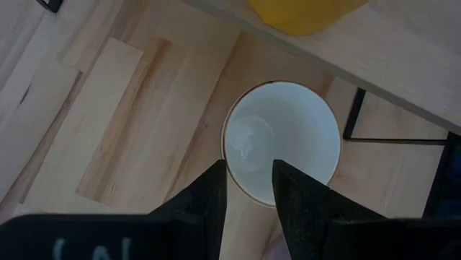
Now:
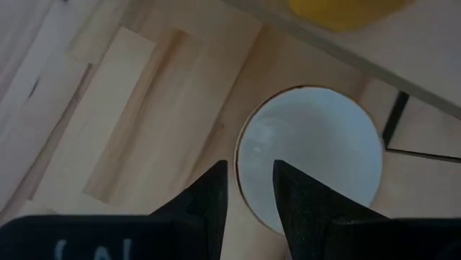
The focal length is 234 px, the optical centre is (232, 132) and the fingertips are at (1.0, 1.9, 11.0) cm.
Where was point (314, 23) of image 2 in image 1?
[279, 30]
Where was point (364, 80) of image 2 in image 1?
[328, 79]
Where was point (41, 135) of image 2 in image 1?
[33, 138]
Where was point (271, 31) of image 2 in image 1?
[248, 38]
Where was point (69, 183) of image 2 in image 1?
[61, 185]
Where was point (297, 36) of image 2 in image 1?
[267, 40]
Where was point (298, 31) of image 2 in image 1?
[267, 36]
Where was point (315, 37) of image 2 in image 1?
[281, 41]
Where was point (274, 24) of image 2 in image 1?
[248, 32]
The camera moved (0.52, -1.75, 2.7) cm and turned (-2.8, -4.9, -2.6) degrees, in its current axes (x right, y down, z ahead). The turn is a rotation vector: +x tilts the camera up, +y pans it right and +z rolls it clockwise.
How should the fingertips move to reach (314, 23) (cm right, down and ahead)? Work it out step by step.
Match in image 1: (279, 30)
Lens distortion: small
Without the rotation = (279, 30) rotated by (2.8, 4.9, 2.6) degrees = (307, 16)
Disparity in x = 307 - 314 = -7 px, too small to triangulate
Depth ≈ 11.7 cm
Right of the camera = (x - centre x) * depth / focal length = (314 - 232) * 11.7 / 234 = 4.1 cm
Down from the camera = (y - centre y) * depth / focal length = (23 - 132) * 11.7 / 234 = -5.5 cm
Offset = (right, down, depth) - fingertips = (4.1, -5.5, 11.7) - (1.0, 1.9, 11.0) = (3.1, -7.4, 0.7) cm
Would the fingertips close on that exact spot? no
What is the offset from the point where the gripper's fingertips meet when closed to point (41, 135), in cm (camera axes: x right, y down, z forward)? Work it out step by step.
Match in image 1: (33, 138)
Lens distortion: small
Without the rotation = (33, 138) rotated by (2.8, 4.9, 2.6) degrees = (65, 119)
Disparity in x = 65 - 41 = 24 px
Pixels from centre = 65 - 232 = -167 px
Depth = (focal length * move right - pixels from centre * move ahead) / disparity = (234 * 0.52 - (-167) * 2.7) / 24 = (121.68 - (-450.9)) / 24 = 572.58 / 24 = 23.9 cm
Right of the camera ≈ -19.8 cm
Down from the camera ≈ 0.3 cm
Offset = (right, down, depth) - fingertips = (-19.8, 0.3, 23.9) - (1.0, 1.9, 11.0) = (-20.8, -1.6, 12.9) cm
Would the fingertips close on that exact spot? no
